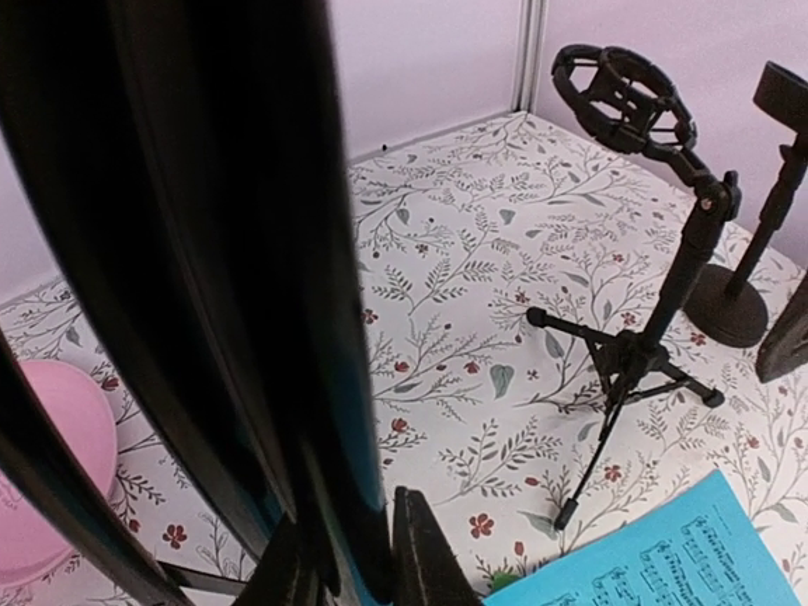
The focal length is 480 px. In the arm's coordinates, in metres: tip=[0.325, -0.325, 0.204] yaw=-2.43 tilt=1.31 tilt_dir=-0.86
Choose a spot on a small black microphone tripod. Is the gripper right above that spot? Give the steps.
Small black microphone tripod: pixel (623, 358)
Spot straight below the gripper: below the picture
Gap right in the picture ≈ 0.174 m
Gap up in the picture ≈ 0.136 m
Picture right, in the arm's axes = (cos(yaw), sin(yaw)) = (cos(-2.43), sin(-2.43)) = (-0.757, -0.653)
Picture up, in the arm's axes = (-sin(yaw), cos(yaw)) = (0.653, -0.757)
Move = gap right × picture right + gap up × picture up = 0.174 × (-0.757, -0.653) + 0.136 × (0.653, -0.757) = (-0.043, -0.217) m
Target = tip + move = (0.325, -0.325) + (-0.043, -0.217) = (0.282, -0.542) m
Distance to move = √((-0.043)² + (-0.217)²) = 0.221 m
Lined up (within 0.02 m)? 0.221 ≥ 0.02, so no
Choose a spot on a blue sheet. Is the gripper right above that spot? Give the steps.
Blue sheet: pixel (695, 556)
Spot straight below the gripper: below the picture
Gap right in the picture ≈ 0.223 m
Gap up in the picture ≈ 0.009 m
Picture right, in the arm's axes = (cos(yaw), sin(yaw)) = (cos(-2.43), sin(-2.43)) = (-0.757, -0.653)
Picture up, in the arm's axes = (-sin(yaw), cos(yaw)) = (0.653, -0.757)
Move = gap right × picture right + gap up × picture up = 0.223 × (-0.757, -0.653) + 0.009 × (0.653, -0.757) = (-0.163, -0.152) m
Target = tip + move = (0.325, -0.325) + (-0.163, -0.152) = (0.162, -0.477) m
Distance to move = √((-0.163)² + (-0.152)²) = 0.223 m
Lined up (within 0.02 m)? 0.223 ≥ 0.02, so no
